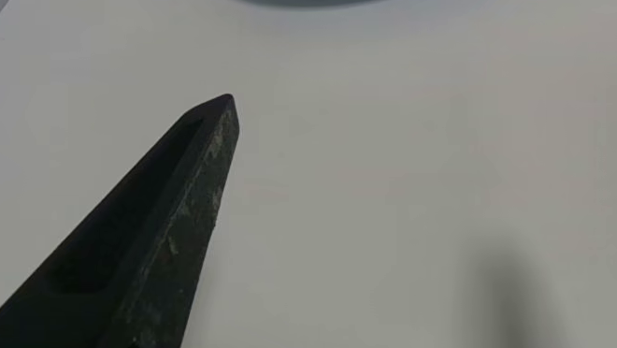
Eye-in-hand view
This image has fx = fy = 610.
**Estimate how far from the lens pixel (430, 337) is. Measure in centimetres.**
18.2

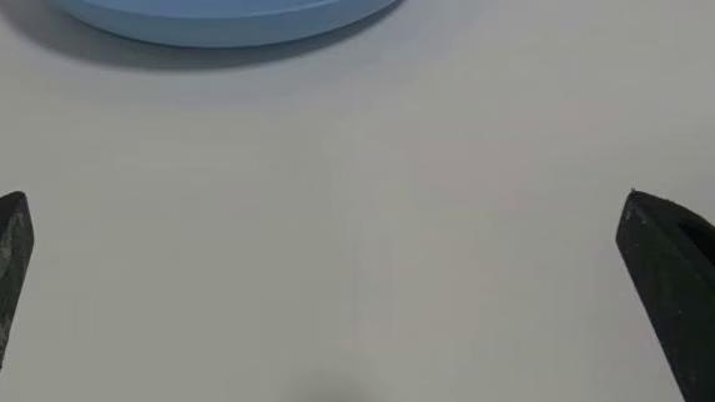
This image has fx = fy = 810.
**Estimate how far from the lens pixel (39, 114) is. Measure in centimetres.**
28.2

